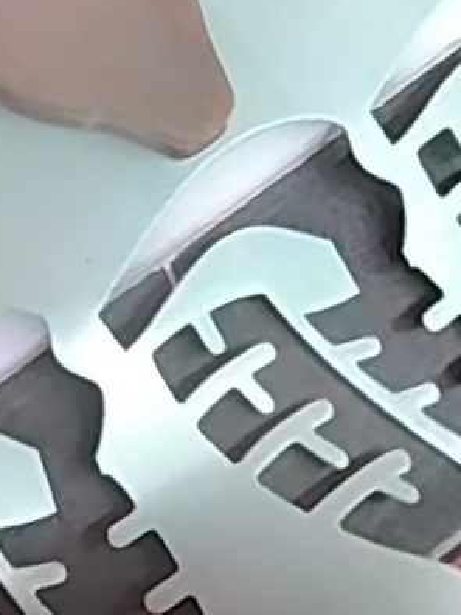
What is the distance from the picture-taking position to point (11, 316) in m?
0.429

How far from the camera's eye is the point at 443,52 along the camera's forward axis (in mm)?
487

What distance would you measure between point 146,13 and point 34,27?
0.042 m

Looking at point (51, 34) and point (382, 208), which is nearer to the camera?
point (51, 34)

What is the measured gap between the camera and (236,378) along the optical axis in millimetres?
445

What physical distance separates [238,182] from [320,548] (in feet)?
0.451

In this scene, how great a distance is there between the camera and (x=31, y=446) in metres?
0.438

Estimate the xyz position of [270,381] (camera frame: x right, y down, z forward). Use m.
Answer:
(0.015, 0.027, 0.448)

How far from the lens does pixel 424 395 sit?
1.509ft

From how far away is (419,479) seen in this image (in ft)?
1.457

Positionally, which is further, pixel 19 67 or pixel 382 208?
pixel 382 208

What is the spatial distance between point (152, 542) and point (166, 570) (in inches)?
0.46

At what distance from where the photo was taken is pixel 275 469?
437mm

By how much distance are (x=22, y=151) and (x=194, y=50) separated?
0.075 m

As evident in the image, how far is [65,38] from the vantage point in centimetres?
42.3

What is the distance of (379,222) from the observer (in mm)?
467

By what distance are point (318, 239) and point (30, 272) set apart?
11.8 cm

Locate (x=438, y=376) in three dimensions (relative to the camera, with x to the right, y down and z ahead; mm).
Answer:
(78, 26, 461)

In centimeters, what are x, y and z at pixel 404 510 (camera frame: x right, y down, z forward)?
(6.1, 7.1, 43.4)

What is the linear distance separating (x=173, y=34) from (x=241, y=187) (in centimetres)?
6.4
